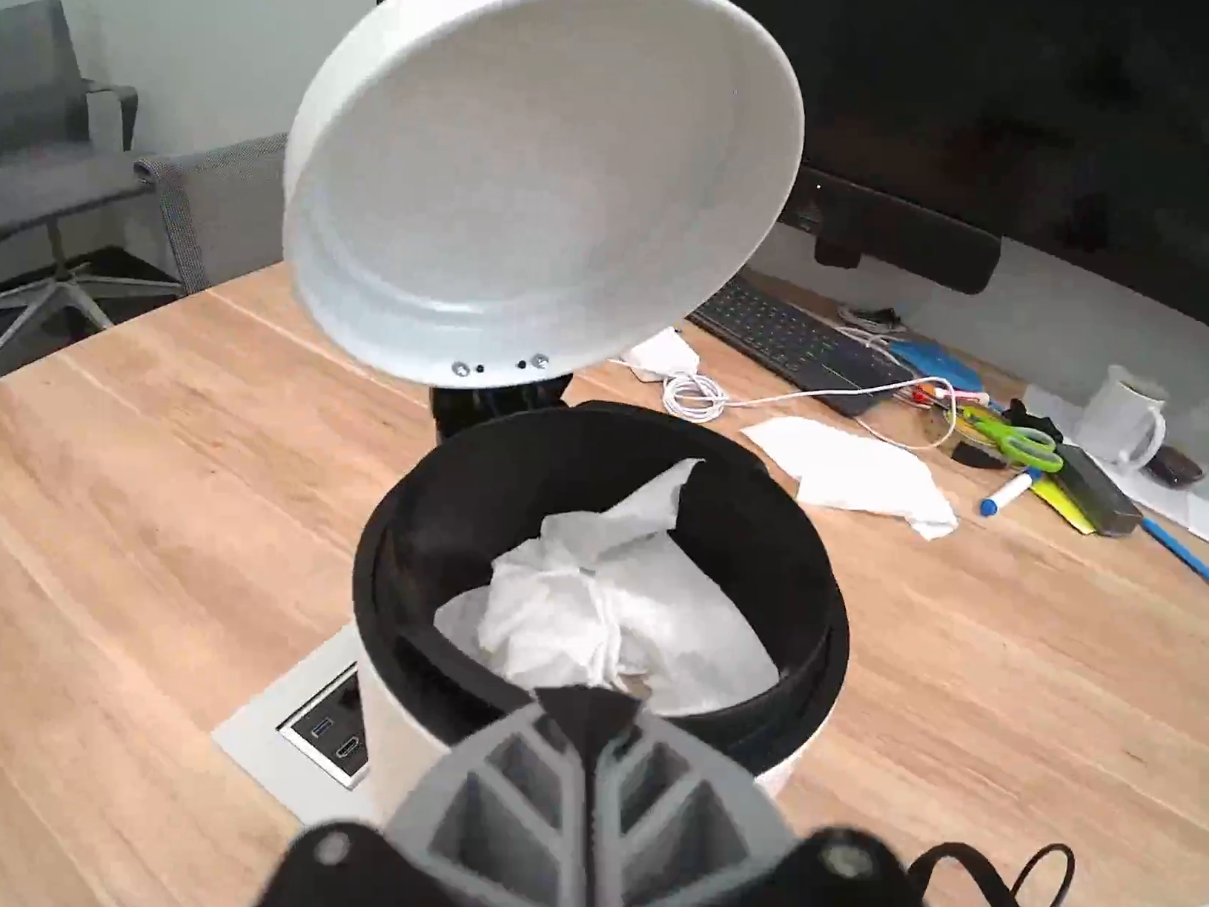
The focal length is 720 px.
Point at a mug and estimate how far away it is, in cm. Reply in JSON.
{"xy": [1120, 428], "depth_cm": 80.6}
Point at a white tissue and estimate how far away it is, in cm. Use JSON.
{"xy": [843, 469], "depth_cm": 69.9}
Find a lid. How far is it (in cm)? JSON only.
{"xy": [547, 147], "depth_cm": 24.7}
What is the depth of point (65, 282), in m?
1.840
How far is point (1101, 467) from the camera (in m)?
0.764
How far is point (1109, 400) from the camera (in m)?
0.811
